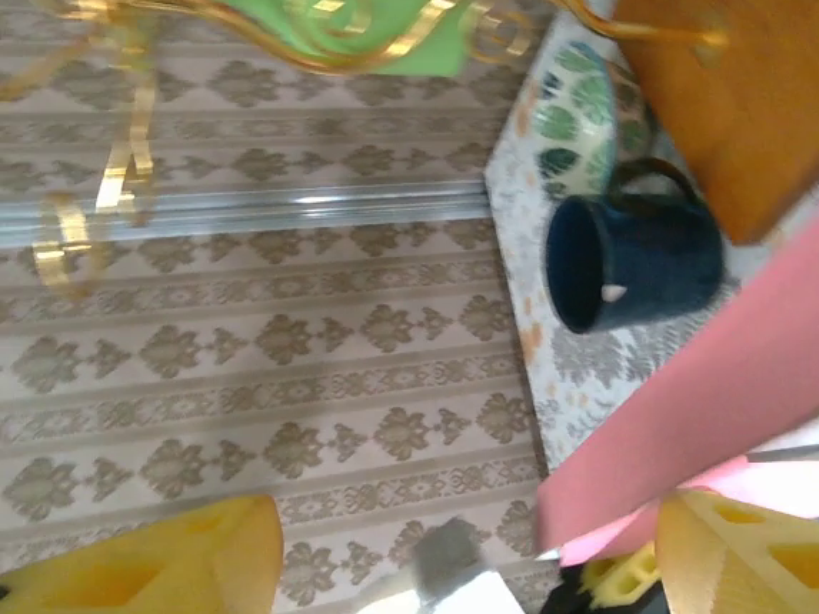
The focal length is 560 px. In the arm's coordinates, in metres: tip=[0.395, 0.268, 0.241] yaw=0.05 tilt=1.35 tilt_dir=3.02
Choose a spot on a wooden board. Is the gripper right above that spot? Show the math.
Wooden board: pixel (818, 59)
Where the gripper would land: right of the image
Error right in the image ≈ -0.149 m
Error up in the image ≈ 0.099 m
Image right, in the arm's axes = (cos(yaw), sin(yaw)) = (cos(0.05), sin(0.05)) = (0.999, 0.050)
Image up, in the arm's axes = (-sin(yaw), cos(yaw)) = (-0.050, 0.999)
Move = error right × image right + error up × image up = -0.149 × (0.999, 0.050) + 0.099 × (-0.050, 0.999) = (-0.154, 0.091) m
Target = tip + move = (0.395, 0.268) + (-0.154, 0.091) = (0.241, 0.359) m
Length of the move = √((-0.154)² + 0.091²) = 0.179 m
Lined up (within 0.02 m)? 0.179 ≥ 0.02, so no
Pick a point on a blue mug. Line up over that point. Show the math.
Blue mug: pixel (633, 259)
Where the gripper would land: right of the image
Error right in the image ≈ -0.206 m
Error up in the image ≈ -0.001 m
Image right, in the arm's axes = (cos(yaw), sin(yaw)) = (cos(0.05), sin(0.05)) = (0.999, 0.050)
Image up, in the arm's axes = (-sin(yaw), cos(yaw)) = (-0.050, 0.999)
Move = error right × image right + error up × image up = -0.206 × (0.999, 0.050) + (-0.001) × (-0.050, 0.999) = (-0.206, -0.011) m
Target = tip + move = (0.395, 0.268) + (-0.206, -0.011) = (0.189, 0.257) m
Length of the move = √((-0.206)² + (-0.011)²) = 0.206 m
Lined up before moving (within 0.02 m)? 0.206 ≥ 0.02, so no
